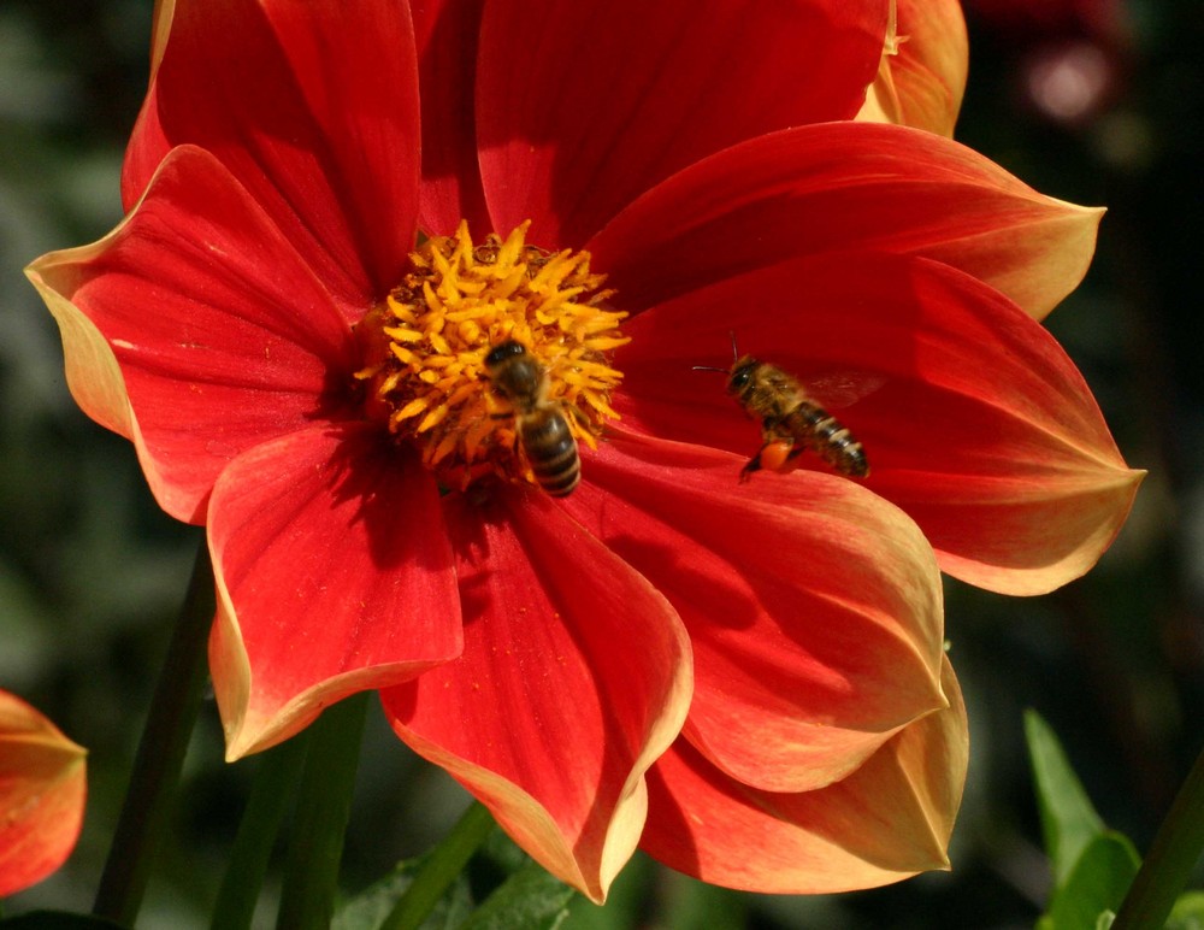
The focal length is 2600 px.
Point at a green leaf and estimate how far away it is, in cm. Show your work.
Position in the image: (1058, 800)
Edges: (1034, 711), (1092, 925)
Size in the image = √((1092 - 1034)² + (925 - 711)²) = 222 px
Physical size ≈ 1.8 cm
Distance from the camera = focal length · physical size / size in the image = 2600 · 1.8 / 222 = 21.1 cm
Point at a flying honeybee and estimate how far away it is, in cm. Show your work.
Position in the image: (789, 421)
Edges: (696, 365), (863, 477)
Size in the image = √((863 - 696)² + (477 - 365)²) = 201 px
Physical size ≈ 1.6 cm
Distance from the camera = focal length · physical size / size in the image = 2600 · 1.6 / 201 = 20.7 cm
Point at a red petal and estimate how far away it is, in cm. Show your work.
Position in the image: (919, 410)
Edges: (662, 305), (1132, 500)
Size in the image = √((1132 - 662)² + (500 - 305)²) = 509 px
Physical size ≈ 4.0 cm
Distance from the camera = focal length · physical size / size in the image = 2600 · 4.0 / 509 = 20.4 cm
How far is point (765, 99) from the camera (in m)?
0.204
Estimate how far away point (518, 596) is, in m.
0.204
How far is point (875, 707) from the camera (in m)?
0.193
